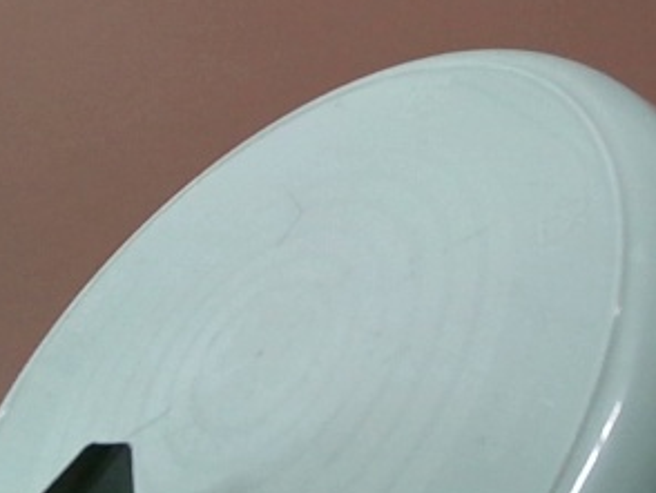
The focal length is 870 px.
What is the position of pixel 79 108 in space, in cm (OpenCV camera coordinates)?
(-10.1, -5.8, 36.7)

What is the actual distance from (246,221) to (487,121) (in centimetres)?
6.1

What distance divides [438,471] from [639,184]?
0.053 metres

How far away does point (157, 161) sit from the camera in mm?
315

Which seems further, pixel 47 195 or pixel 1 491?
pixel 47 195

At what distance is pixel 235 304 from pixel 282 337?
0.061ft

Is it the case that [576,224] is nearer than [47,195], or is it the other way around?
[576,224]

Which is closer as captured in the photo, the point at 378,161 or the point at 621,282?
the point at 621,282

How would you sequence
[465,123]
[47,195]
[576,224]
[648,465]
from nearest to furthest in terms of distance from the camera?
[648,465] → [576,224] → [465,123] → [47,195]

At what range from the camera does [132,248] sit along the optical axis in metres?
0.216

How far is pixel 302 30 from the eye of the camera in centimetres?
34.6

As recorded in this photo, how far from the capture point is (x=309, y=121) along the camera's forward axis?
0.203 meters

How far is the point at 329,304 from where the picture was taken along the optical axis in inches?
6.44

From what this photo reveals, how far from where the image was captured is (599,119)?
14.5 centimetres

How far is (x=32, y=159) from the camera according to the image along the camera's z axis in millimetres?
350

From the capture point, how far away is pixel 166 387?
0.179m

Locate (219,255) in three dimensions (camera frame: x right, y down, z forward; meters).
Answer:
(-0.023, 0.001, 0.194)

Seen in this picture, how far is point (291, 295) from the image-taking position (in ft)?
0.565

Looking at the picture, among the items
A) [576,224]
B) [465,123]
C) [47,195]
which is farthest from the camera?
[47,195]

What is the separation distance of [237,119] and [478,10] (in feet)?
0.317

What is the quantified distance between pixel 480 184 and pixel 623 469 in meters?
0.063

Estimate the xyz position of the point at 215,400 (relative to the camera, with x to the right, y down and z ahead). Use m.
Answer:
(-0.020, 0.028, 0.168)

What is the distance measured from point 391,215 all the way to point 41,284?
0.524 feet
